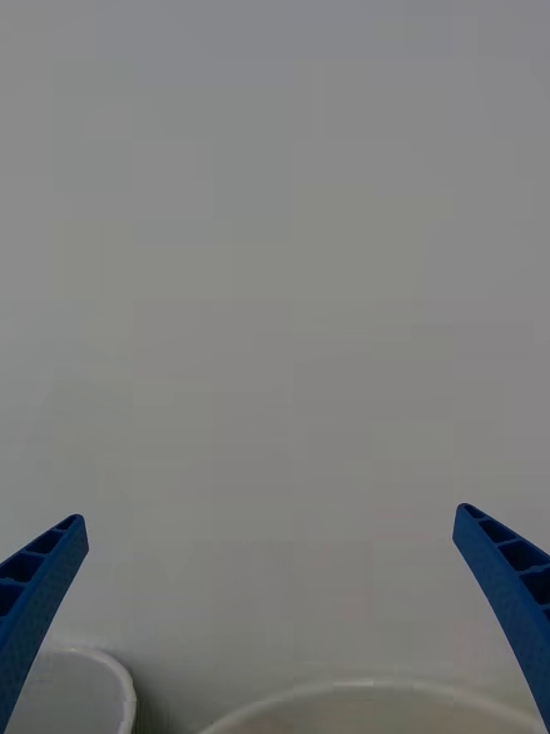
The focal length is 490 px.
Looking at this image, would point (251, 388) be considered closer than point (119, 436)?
Yes

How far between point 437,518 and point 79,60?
31.9 centimetres

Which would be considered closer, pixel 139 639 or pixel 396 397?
pixel 396 397

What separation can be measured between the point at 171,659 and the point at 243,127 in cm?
30.3

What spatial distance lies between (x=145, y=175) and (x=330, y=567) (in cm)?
23.5

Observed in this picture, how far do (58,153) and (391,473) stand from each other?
10.41 inches

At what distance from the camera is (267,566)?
0.259m

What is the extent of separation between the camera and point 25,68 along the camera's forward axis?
29.7 cm

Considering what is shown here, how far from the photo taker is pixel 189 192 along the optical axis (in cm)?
27.1

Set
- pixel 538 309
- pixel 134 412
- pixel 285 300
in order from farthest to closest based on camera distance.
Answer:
1. pixel 134 412
2. pixel 285 300
3. pixel 538 309

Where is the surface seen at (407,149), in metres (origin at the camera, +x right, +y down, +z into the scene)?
(0.063, -0.104, 0.237)

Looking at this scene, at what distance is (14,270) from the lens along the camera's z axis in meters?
0.308

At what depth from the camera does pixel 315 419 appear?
247 mm

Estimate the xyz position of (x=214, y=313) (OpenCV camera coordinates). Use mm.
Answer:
(-33, -29, 268)

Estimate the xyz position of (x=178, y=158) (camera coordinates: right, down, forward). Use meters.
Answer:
(-0.053, -0.114, 0.272)

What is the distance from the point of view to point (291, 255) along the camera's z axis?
25.5 cm

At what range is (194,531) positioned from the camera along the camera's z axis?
0.895 ft

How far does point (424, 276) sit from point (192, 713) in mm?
280

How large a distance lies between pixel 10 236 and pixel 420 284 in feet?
0.818

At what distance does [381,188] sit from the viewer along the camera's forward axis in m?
0.241

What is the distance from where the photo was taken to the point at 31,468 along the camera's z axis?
0.312 m

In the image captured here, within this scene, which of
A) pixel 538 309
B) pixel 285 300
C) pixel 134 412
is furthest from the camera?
pixel 134 412
